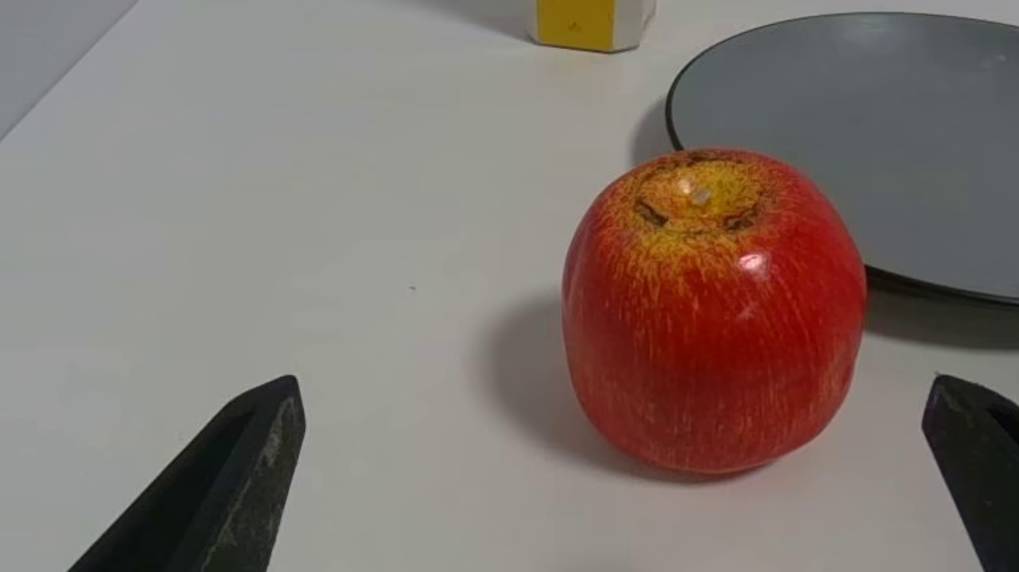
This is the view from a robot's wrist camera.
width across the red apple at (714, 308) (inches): 2.8
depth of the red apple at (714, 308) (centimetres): 18.7
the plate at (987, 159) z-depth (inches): 13.2
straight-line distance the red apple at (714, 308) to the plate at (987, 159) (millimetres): 217
